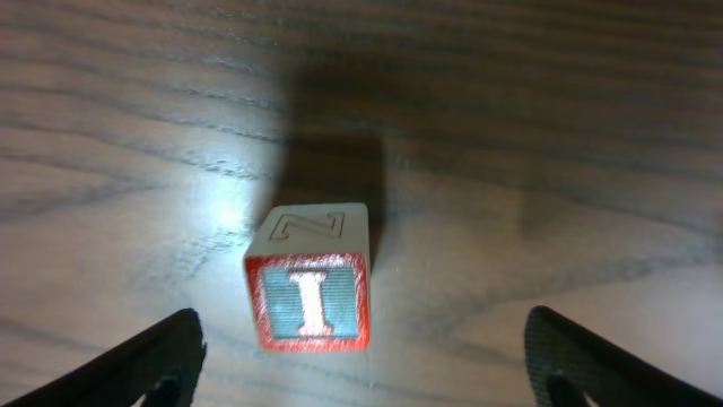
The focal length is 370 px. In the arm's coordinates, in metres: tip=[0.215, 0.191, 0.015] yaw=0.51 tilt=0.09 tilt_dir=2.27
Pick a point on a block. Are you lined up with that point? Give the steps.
Block: pixel (307, 254)
Where the gripper would land: (357, 336)
Error right in the picture ~ -0.011 m
Error up in the picture ~ 0.025 m
Picture right, in the arm's axes = (cos(yaw), sin(yaw)) = (cos(0.51), sin(0.51)) = (0.873, 0.488)
Picture up, in the arm's axes = (-sin(yaw), cos(yaw)) = (-0.488, 0.873)
Move = error right * picture right + error up * picture up = -0.011 * (0.873, 0.488) + 0.025 * (-0.488, 0.873) = (-0.022, 0.016) m
New position = tip + move = (0.215, 0.191) + (-0.022, 0.016) = (0.193, 0.207) m
Length of the move = sqrt((-0.022)**2 + 0.016**2) = 0.027 m
Lined up (within 0.02 m)? 0.027 >= 0.02, so no
